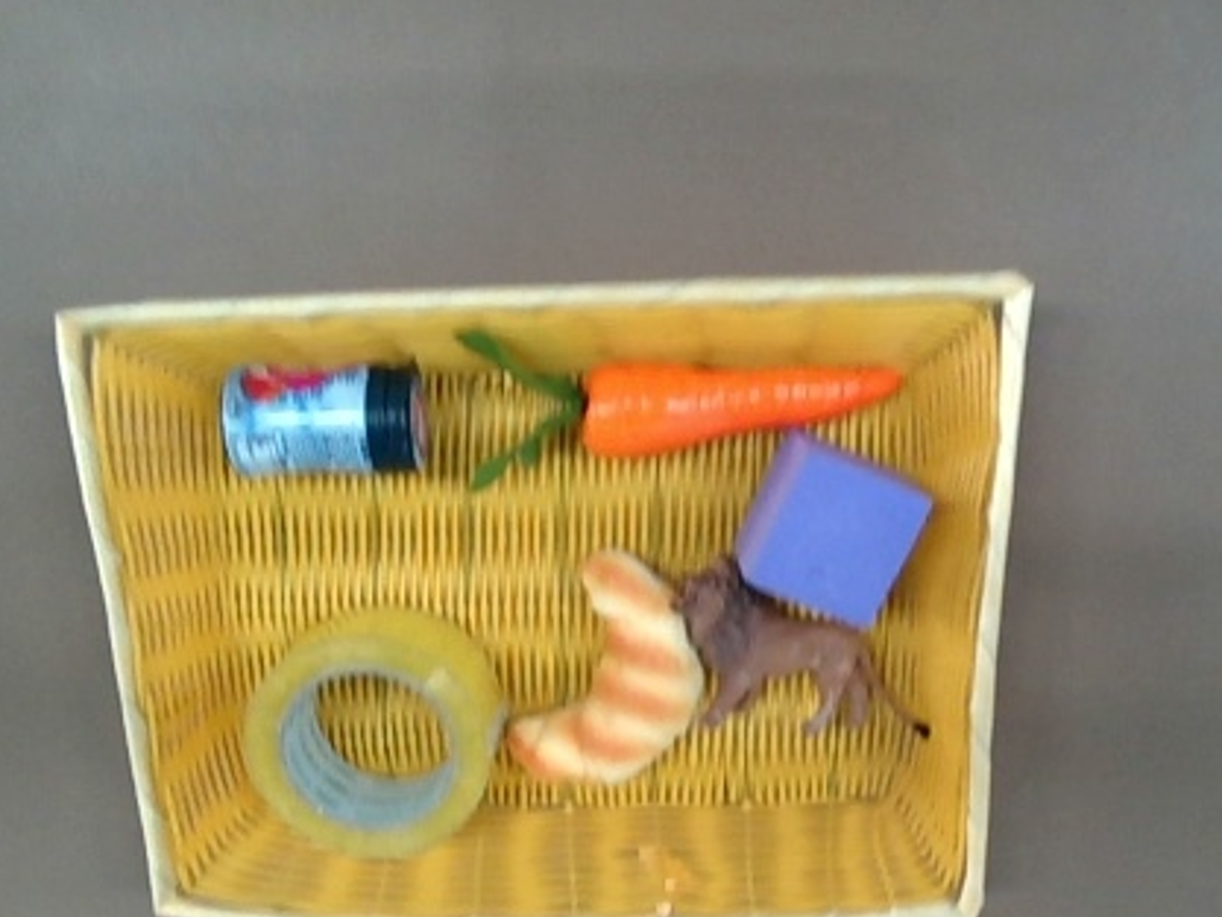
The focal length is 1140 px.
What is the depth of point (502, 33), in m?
0.479
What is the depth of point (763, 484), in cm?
51.4
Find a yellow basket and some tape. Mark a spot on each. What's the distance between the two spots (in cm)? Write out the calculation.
Yellow basket: at (766, 830), depth ≈ 56.1 cm
Tape: at (350, 810), depth ≈ 54.6 cm
Gap in the image plane ≈ 20.2 cm
Depth gap = 56.1 - 54.6 = 1.5 cm
Straight-line distance = sqrt(gap in the image plane^2 + depth gap^2) = sqrt(20.2^2 + 1.5^2) = 20.3 cm
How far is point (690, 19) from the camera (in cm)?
47.8
